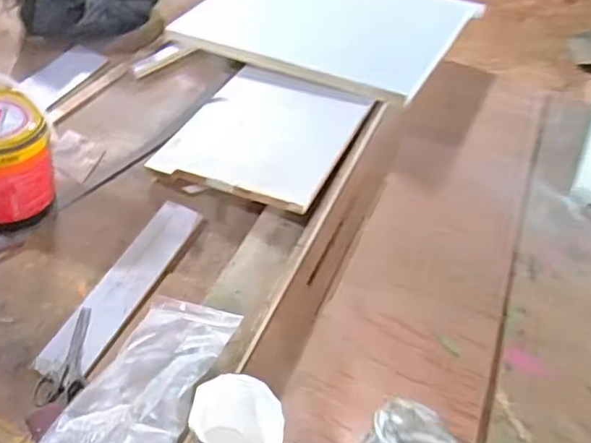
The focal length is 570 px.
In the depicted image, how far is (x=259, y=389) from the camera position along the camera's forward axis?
1.986 ft

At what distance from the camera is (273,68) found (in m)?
1.19

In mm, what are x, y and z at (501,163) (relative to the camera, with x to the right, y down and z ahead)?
(369, -105, 1150)

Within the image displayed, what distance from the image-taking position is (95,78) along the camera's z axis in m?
1.12

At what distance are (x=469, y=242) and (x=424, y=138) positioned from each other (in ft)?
0.92

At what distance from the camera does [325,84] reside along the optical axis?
45.08 inches

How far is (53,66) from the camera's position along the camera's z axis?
111.8 centimetres

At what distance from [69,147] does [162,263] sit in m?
0.31

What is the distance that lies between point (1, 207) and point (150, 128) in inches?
14.32

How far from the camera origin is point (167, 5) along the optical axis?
1339 mm

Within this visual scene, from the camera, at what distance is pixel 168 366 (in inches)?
27.09

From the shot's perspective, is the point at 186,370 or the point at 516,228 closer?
the point at 186,370

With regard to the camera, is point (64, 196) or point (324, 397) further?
point (64, 196)

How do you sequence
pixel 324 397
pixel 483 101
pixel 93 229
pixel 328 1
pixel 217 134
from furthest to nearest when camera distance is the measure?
1. pixel 328 1
2. pixel 483 101
3. pixel 217 134
4. pixel 93 229
5. pixel 324 397

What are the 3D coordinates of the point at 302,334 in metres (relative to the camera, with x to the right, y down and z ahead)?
(0.008, 0.157, 0.805)

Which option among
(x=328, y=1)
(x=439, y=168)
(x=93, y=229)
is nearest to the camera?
(x=93, y=229)

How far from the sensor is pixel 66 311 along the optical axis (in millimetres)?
755

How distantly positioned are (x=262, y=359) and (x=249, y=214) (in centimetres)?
26.0

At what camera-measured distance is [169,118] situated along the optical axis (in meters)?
1.09

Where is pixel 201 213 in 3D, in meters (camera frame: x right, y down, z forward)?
(-0.155, -0.013, 0.928)

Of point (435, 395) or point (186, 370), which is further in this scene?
point (435, 395)

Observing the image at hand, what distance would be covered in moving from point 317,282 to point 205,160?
27.7 cm

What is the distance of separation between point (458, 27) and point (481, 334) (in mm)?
751
